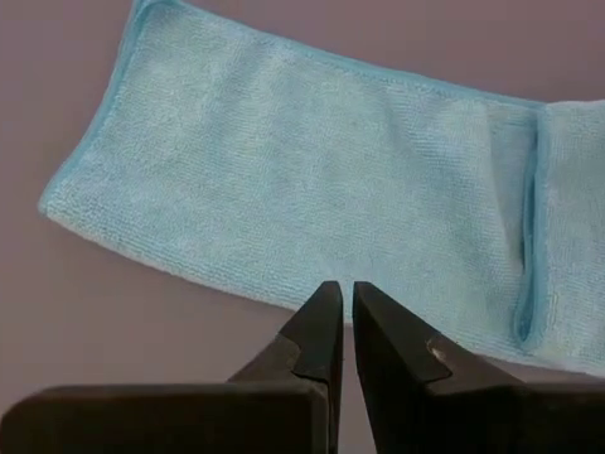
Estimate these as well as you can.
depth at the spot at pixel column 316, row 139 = 23 cm
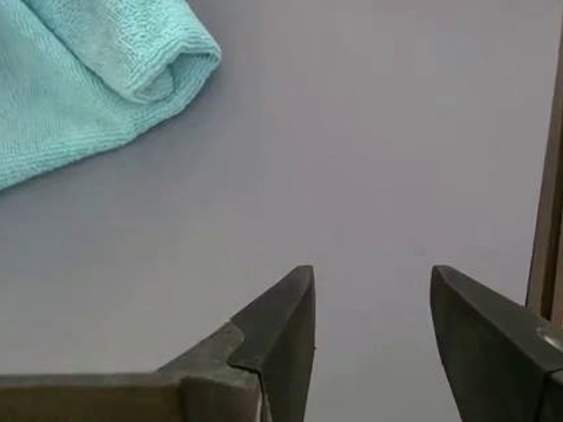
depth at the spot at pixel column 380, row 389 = 19 cm
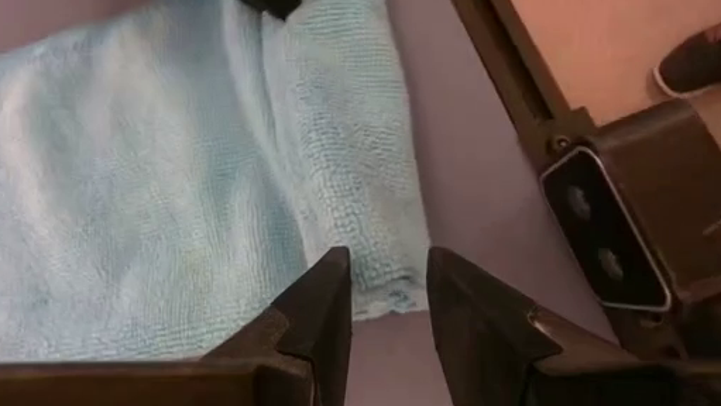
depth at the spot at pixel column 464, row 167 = 16 cm
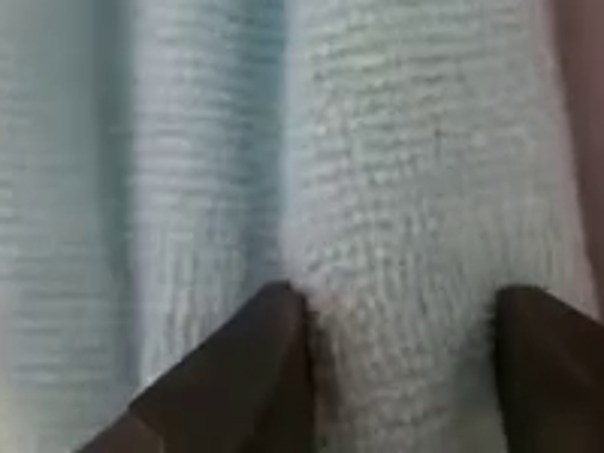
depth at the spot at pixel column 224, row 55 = 11 cm
